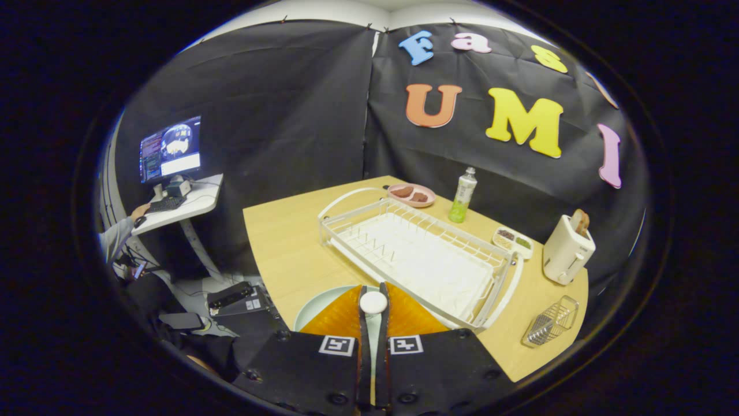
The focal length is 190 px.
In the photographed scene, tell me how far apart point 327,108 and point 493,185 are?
94.1cm

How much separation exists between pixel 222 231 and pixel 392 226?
3.227ft

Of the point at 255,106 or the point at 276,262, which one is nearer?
the point at 276,262

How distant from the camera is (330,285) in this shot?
0.315 meters

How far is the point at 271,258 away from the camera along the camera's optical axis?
0.349 metres

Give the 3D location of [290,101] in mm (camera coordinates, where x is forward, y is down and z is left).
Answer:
(700, -645, 425)

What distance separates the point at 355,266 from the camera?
0.374 m

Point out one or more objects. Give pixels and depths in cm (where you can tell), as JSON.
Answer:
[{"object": "rack", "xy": [421, 260], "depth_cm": 39.8}, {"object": "plate", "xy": [315, 312]}, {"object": "spoon", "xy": [373, 301]}, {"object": "basket", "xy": [551, 323]}, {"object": "table", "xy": [277, 254], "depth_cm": 36.4}]

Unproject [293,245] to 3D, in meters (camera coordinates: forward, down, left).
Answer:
(0.399, 0.087, 0.191)

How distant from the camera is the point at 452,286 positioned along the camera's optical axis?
328mm

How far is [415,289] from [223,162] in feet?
3.289

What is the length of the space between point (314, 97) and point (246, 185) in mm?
641

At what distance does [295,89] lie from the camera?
66.7cm

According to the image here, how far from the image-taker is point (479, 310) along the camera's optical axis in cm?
26.7

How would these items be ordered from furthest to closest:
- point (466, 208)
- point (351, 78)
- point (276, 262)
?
1. point (351, 78)
2. point (466, 208)
3. point (276, 262)

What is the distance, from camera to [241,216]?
851 mm

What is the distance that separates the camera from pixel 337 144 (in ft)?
3.256
